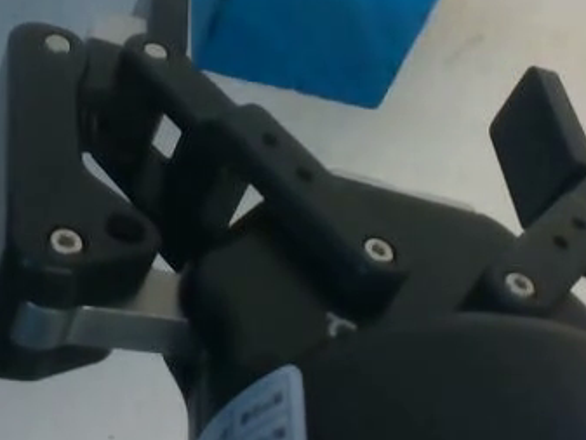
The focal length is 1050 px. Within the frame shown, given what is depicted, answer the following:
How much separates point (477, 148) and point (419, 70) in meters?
0.039

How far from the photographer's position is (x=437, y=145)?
1.133ft

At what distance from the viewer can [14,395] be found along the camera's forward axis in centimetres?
43.5

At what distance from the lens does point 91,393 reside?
1.436 feet

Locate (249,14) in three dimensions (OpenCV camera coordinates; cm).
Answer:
(-1.0, -4.7, 24.2)

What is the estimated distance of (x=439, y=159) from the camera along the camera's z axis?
35.0 cm

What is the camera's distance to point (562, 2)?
30.8 centimetres

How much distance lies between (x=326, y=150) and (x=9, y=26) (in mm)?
108

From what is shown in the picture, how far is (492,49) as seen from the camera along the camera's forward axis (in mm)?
319

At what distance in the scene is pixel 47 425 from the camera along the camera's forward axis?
452mm

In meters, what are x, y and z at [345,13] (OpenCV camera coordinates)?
(0.012, -0.048, 0.243)

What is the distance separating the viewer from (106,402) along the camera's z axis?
44.2 centimetres

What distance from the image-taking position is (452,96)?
331mm

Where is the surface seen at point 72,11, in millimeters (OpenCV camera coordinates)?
(-64, -60, 300)
